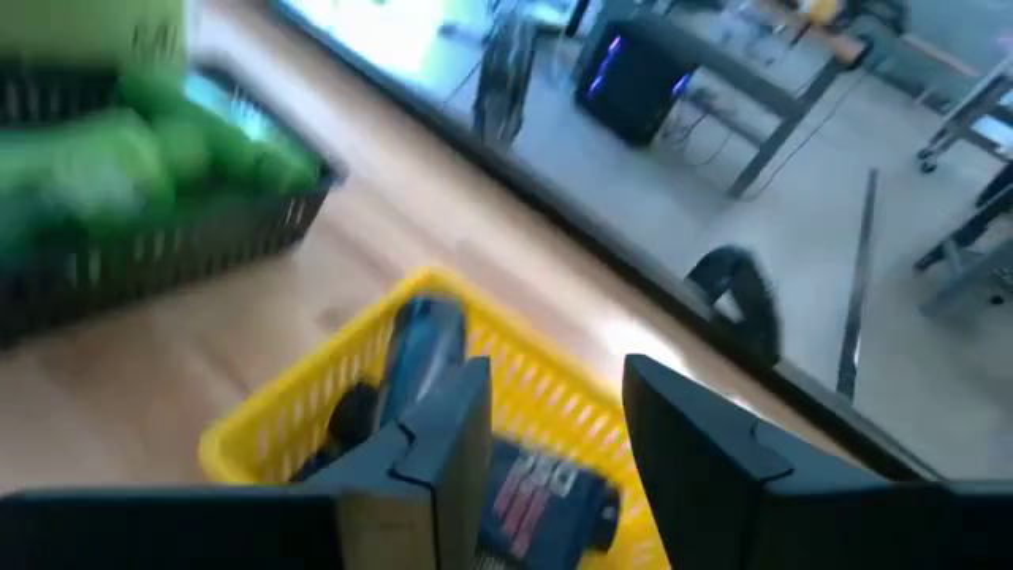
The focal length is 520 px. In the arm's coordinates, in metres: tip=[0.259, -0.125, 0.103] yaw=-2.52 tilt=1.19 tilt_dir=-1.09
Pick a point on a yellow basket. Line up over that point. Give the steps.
Yellow basket: pixel (557, 414)
Going straight down, the gripper lands at: (436, 564)
Error right in the picture ≈ 0.038 m
Error up in the picture ≈ 0.053 m
Picture right, in the arm's axes = (cos(yaw), sin(yaw)) = (cos(-2.52), sin(-2.52)) = (-0.813, -0.582)
Picture up, in the arm's axes = (-sin(yaw), cos(yaw)) = (0.582, -0.813)
Move = error right * picture right + error up * picture up = 0.038 * (-0.813, -0.582) + 0.053 * (0.582, -0.813) = (0.000, -0.065) m
New position = tip + move = (0.259, -0.125) + (0.000, -0.065) = (0.259, -0.190) m
Length of the move = sqrt(0.000^2 + (-0.065)^2) = 0.065 m
Lined up before moving (within 0.02 m)? 0.065 >= 0.02, so no
